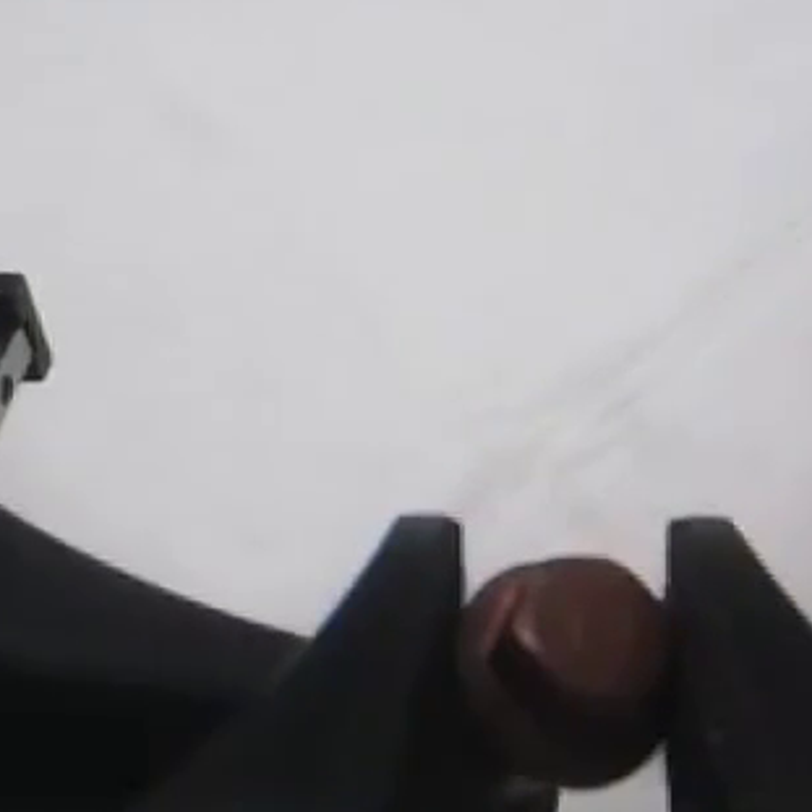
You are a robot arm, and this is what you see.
<question>If I'm looking through this camera, how far away is the copper bolt near (562,635) (millimeters)? Digits only.</question>
<answer>103</answer>
<question>Find the true width of the copper bolt near (562,635). Measure in millimeters. Digits only.</question>
<answer>17</answer>
